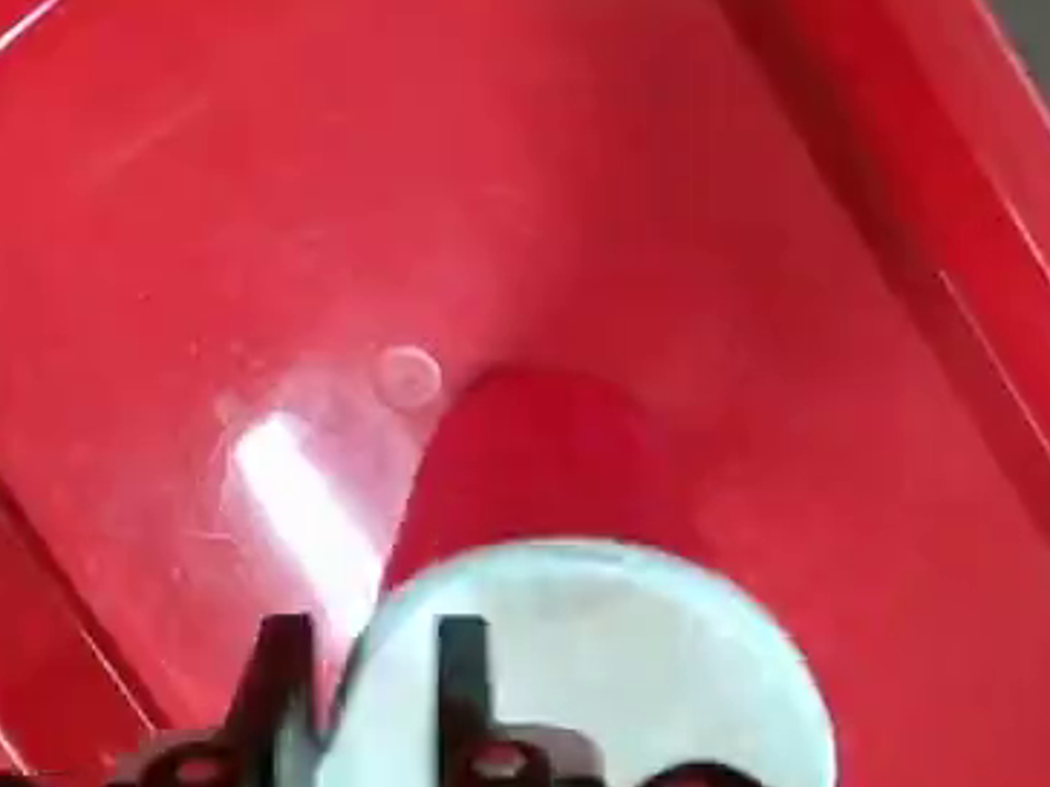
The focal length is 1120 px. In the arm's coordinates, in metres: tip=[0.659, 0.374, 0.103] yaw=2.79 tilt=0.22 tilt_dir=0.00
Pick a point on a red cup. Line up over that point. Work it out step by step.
Red cup: at (540, 586)
Spot straight below the gripper: (381, 663)
Offset right in the picture: about 0.022 m
Offset up in the picture: about 0.015 m
Picture right, in the arm's axes = (cos(yaw), sin(yaw)) = (cos(2.79), sin(2.79)) = (-0.939, 0.344)
Picture up, in the arm's axes = (-sin(yaw), cos(yaw)) = (-0.344, -0.939)
Move = offset right * picture right + offset up * picture up = 0.022 * (-0.939, 0.344) + 0.015 * (-0.344, -0.939) = (-0.026, -0.007) m
Target = tip + move = (0.659, 0.374) + (-0.026, -0.007) = (0.633, 0.367) m
Distance to move = sqrt((-0.026)^2 + (-0.007)^2) = 0.027 m
Lined up before moving (within 0.02 m)? 0.027 >= 0.02, so no
